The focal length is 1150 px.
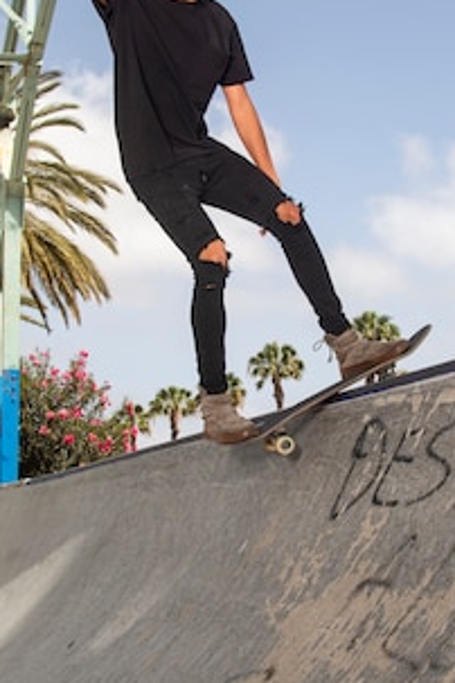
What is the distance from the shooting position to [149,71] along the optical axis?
12.0 ft

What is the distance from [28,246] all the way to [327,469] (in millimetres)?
20572

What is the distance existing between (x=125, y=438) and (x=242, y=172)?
14.2 metres

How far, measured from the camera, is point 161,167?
3.68 m

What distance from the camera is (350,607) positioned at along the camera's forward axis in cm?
267

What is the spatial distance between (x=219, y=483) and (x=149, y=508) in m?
0.58

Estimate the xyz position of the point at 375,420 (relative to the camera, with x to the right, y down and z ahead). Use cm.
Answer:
(40, 21, 311)

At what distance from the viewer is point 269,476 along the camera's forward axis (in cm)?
354

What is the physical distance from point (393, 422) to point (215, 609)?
2.67ft

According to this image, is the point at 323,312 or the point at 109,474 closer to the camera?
the point at 323,312

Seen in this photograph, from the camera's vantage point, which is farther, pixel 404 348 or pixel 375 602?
pixel 404 348

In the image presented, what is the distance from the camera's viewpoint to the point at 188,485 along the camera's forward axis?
13.4 ft

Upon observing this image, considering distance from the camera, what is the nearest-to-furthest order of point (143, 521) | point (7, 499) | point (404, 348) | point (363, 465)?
point (363, 465) → point (404, 348) → point (143, 521) → point (7, 499)

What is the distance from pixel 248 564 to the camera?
132 inches

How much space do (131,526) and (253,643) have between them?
1.62 meters

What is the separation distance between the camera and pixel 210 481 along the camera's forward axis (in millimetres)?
3949

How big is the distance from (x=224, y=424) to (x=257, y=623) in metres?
0.78

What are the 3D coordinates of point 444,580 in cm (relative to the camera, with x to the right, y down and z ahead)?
(46, 50, 241)

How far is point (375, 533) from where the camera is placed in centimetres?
280

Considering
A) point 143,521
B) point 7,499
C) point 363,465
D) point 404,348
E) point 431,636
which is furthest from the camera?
point 7,499

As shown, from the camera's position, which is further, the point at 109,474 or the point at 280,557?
the point at 109,474

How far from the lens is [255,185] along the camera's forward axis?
3743 mm

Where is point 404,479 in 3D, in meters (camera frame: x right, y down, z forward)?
(0.43, 0.33, 2.80)
